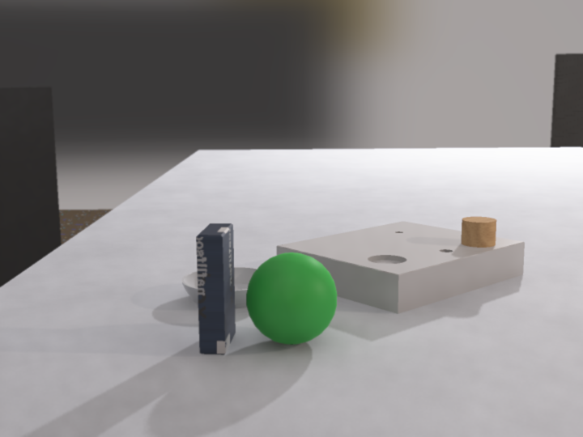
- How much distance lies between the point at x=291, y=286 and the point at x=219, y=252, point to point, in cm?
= 3.5
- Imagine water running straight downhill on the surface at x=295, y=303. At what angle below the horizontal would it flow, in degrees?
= 78
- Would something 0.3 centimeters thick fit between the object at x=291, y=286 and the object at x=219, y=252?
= Yes
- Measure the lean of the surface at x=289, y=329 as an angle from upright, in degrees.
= 25
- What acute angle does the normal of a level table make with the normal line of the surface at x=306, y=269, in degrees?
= 37
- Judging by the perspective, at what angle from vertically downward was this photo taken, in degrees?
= 80
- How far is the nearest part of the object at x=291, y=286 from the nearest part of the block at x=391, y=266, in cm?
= 4.9
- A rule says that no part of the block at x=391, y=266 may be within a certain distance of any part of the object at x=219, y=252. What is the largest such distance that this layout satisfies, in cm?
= 8.3
